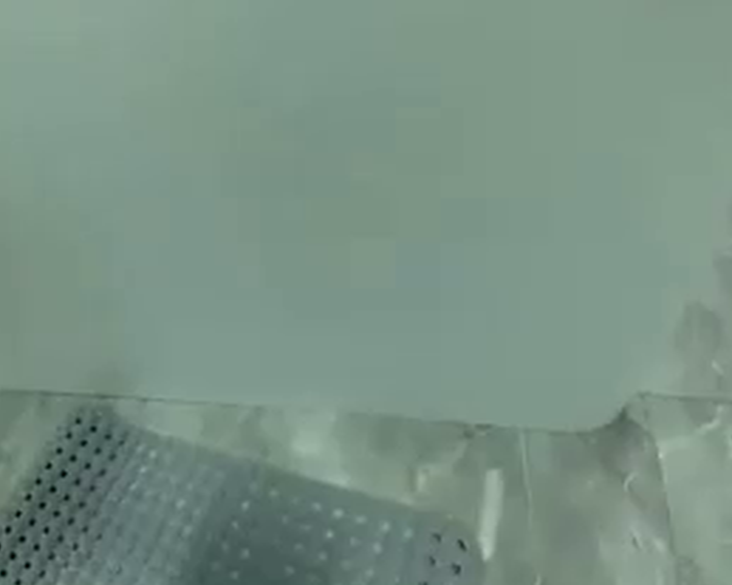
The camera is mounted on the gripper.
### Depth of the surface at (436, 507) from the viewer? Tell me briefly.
The surface at (436, 507) sits 433 mm from the camera.

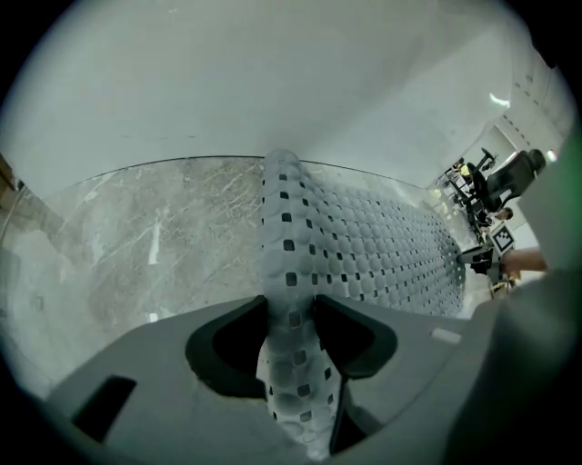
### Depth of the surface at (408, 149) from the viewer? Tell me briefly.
The surface at (408, 149) sits 260 mm from the camera.

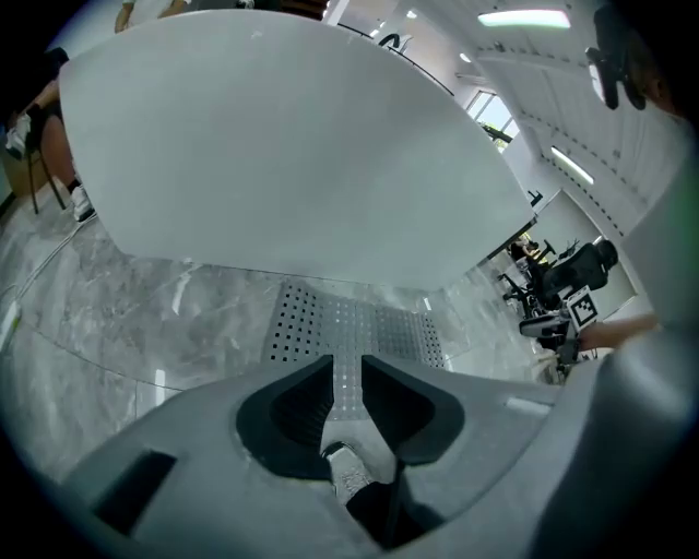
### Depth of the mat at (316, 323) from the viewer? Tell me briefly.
The mat at (316, 323) sits 463 mm from the camera.

